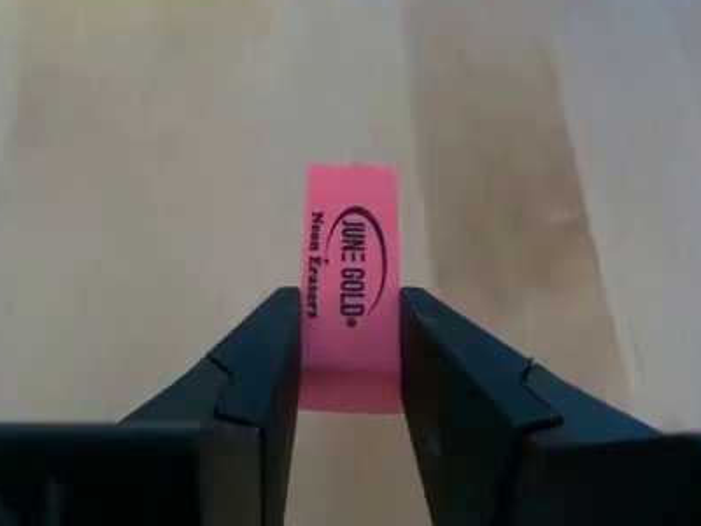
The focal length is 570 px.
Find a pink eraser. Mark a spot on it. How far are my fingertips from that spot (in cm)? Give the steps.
Where the fingertips would meet: pixel (355, 315), depth ≈ 11.0 cm
Pink eraser: pixel (351, 244), depth ≈ 11.4 cm
Ahead = object depth − fingertip depth = 11.4 − 11.0 = 0.4 cm
Right of the fingertips ≈ 0.0 cm
Down from the fingertips ≈ -1.3 cm
Straight-line distance = √(ahead² + right² + down²) = √(0.4² + 0.0² + (-1.3)²) = 1.4 cm
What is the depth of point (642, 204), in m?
0.17
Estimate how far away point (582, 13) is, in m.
0.20
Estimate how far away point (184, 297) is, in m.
0.17
